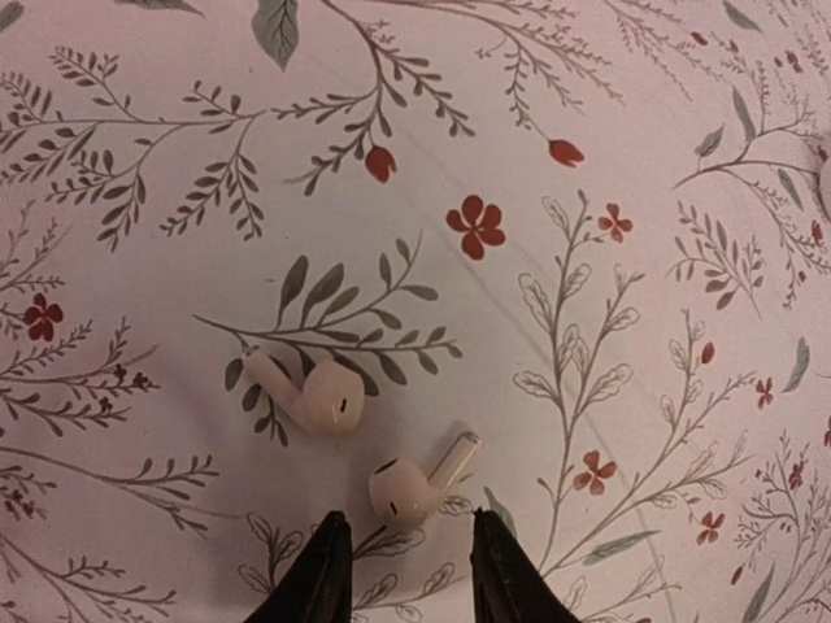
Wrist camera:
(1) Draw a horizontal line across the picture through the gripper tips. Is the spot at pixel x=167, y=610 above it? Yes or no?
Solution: No.
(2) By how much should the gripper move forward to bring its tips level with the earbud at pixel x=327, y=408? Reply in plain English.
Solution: Ignoring sideways offset, the earbud at pixel x=327, y=408 is ahead of the fingertips along the approach axis by 13 mm.
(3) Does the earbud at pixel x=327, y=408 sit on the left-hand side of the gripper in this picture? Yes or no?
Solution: Yes.
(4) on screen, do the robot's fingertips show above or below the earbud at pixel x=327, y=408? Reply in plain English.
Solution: The robot's fingertips appear below the earbud at pixel x=327, y=408 in the image.
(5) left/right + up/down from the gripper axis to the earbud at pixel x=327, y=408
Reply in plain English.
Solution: To center the earbud at pixel x=327, y=408 on the tool axis, the gripper moves 19 mm to the left and 26 mm up.
